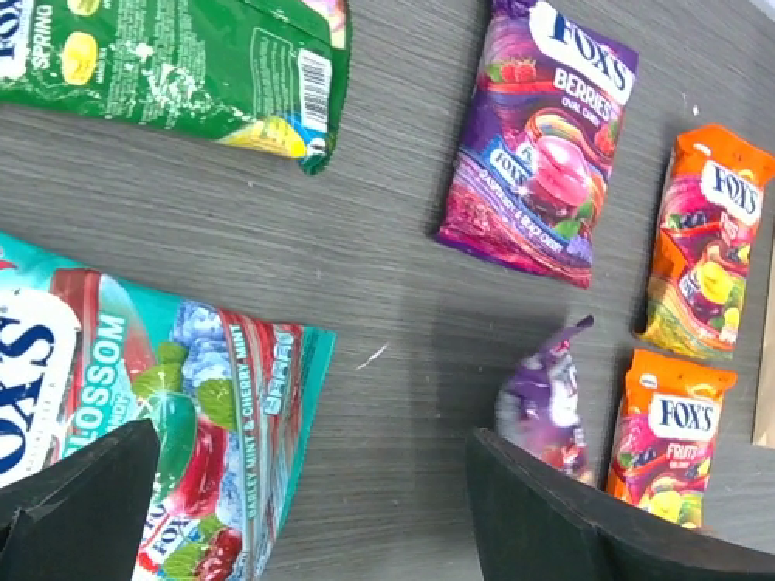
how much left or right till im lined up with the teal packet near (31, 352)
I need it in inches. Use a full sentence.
The sideways correction needed to align the end effector with the teal packet near (31, 352) is 4.0 inches to the left.
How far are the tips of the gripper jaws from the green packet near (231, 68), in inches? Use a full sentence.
The distance from the fingertips to the green packet near (231, 68) is 6.7 inches.
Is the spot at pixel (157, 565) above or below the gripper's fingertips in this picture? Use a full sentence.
In the picture, the spot at pixel (157, 565) is below the gripper's fingertips.
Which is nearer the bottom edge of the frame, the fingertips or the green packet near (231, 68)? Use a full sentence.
The fingertips are closer to the bottom edge than the green packet near (231, 68).
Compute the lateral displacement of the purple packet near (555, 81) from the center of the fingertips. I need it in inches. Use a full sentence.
The left-right offset of the purple packet near (555, 81) with respect to the end effector is 5.4 inches to the right.
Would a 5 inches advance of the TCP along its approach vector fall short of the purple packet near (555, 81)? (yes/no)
Yes.
